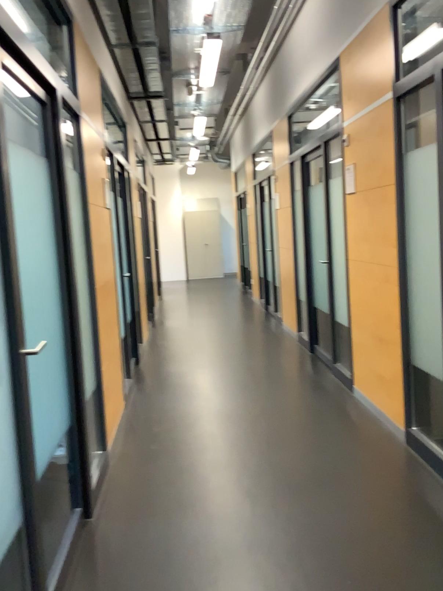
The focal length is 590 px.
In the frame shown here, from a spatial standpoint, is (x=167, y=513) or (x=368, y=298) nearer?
(x=167, y=513)

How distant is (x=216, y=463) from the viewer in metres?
3.44

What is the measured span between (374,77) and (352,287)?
143cm

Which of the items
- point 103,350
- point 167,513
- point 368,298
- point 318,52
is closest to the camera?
point 167,513

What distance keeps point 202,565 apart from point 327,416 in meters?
1.93

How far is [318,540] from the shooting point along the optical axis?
2562 millimetres

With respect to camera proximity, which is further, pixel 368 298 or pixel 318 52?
pixel 318 52

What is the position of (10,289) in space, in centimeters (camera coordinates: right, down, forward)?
(-66, -2, 182)

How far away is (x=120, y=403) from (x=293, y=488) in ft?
5.37

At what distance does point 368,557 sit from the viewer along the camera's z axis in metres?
2.43

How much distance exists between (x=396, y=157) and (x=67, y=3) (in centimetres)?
216

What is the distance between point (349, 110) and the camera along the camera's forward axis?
3979 millimetres

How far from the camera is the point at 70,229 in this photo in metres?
2.97

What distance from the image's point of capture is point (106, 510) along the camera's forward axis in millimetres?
2918

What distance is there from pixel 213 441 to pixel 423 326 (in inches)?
58.9

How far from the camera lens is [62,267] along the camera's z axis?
8.63 ft

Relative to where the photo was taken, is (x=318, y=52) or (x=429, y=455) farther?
(x=318, y=52)

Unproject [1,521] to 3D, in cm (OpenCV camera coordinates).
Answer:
(-63, 65, 170)

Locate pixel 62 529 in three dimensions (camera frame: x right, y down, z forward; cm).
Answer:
(-72, 105, 265)

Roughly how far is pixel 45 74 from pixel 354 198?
222cm

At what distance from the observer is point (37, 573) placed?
6.32 feet

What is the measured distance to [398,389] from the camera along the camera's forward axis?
3.71 m

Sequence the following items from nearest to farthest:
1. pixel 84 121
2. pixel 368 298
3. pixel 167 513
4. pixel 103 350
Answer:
pixel 167 513 < pixel 84 121 < pixel 103 350 < pixel 368 298
